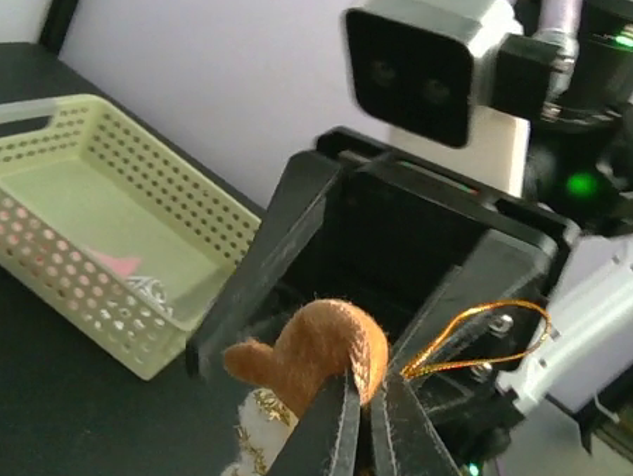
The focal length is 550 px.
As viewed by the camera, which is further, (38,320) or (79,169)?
(79,169)

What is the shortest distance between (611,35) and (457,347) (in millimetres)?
136

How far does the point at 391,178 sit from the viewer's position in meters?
0.188

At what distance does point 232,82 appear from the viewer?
835 millimetres

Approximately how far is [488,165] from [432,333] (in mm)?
83

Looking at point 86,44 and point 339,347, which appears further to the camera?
point 86,44

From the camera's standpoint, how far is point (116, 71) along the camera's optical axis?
35.23 inches

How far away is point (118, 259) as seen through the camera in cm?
56.6

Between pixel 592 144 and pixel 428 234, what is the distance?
0.386ft

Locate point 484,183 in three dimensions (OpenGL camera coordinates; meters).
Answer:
(0.064, 0.021, -0.206)

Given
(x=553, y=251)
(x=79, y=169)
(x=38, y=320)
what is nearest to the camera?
(x=553, y=251)

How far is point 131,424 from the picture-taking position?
1.515ft

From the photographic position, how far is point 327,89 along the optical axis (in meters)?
0.789

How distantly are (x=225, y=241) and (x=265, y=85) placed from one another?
284 millimetres

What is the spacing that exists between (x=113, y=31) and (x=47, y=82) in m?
0.142

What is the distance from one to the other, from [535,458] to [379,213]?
63.7 centimetres

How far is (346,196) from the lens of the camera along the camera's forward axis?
198 millimetres

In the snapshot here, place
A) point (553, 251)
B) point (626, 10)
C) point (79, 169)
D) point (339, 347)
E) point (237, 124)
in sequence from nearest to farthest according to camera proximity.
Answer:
point (339, 347)
point (553, 251)
point (626, 10)
point (79, 169)
point (237, 124)

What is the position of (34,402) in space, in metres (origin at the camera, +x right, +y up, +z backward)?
(-0.211, -0.122, -0.436)

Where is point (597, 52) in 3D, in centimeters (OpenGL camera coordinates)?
(10.9, 7.2, -20.2)

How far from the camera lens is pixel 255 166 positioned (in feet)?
2.845

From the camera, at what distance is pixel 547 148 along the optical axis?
24.4cm

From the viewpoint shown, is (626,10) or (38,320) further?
(38,320)
